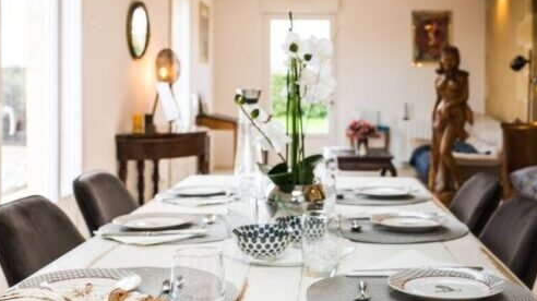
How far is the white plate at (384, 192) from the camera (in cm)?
310.4
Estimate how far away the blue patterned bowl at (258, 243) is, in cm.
183.1
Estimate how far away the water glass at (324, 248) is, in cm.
171.1
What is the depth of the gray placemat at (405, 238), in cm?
221.9
